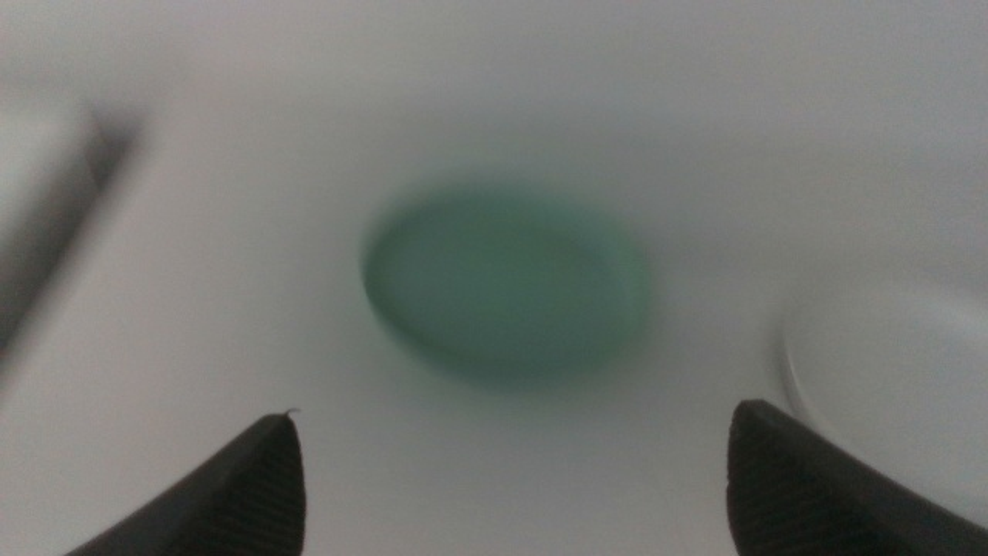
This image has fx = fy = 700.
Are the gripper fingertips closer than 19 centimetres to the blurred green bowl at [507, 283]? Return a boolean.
False
